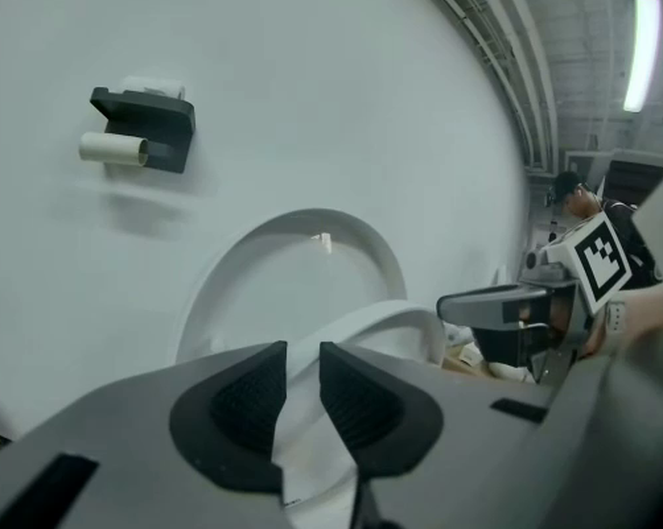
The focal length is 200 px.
depth margin the point at (321,166) over the point at (367,364): 13.3 in.
the point at (132,185) vs the point at (390,222) nearer: The point at (132,185).
farther one between the point at (398,288) and the point at (322,272): The point at (398,288).
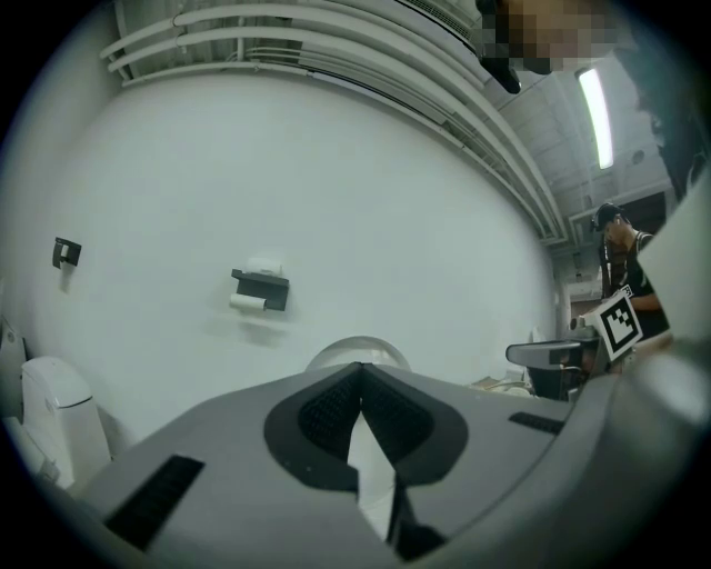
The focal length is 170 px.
depth margin the point at (467,255) over the point at (328,327): 14.7 in.
the point at (322,162) vs the point at (383,363) nearer: The point at (383,363).
farther one between the point at (346,145) and the point at (282,272): The point at (346,145).
